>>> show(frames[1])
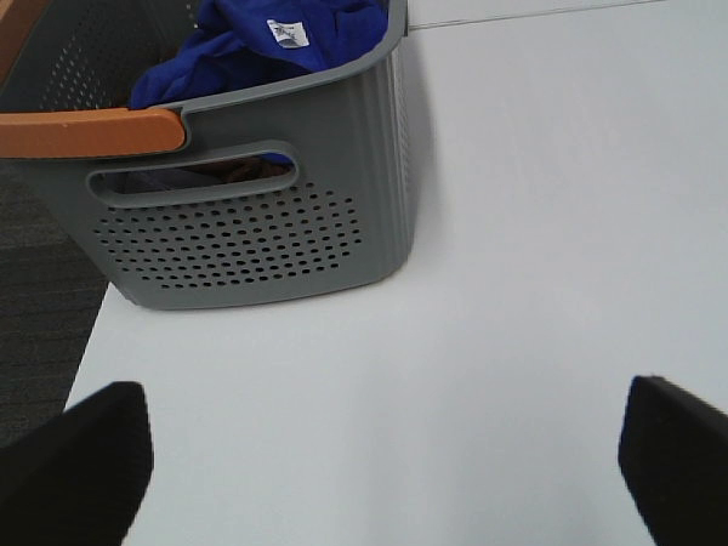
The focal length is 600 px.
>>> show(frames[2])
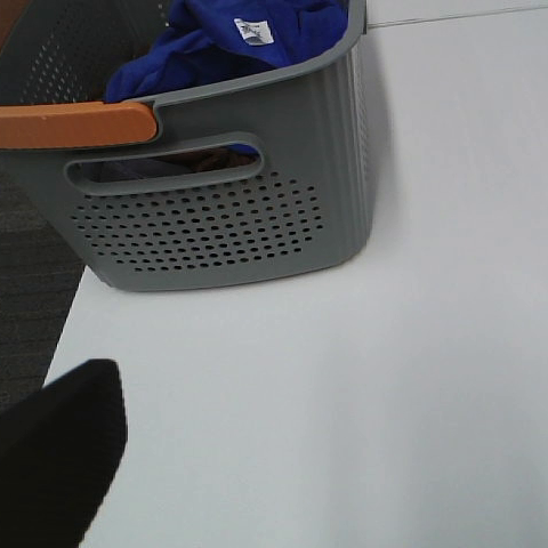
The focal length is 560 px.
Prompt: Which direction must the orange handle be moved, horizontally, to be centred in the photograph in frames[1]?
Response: Right

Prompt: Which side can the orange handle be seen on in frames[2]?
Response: Left

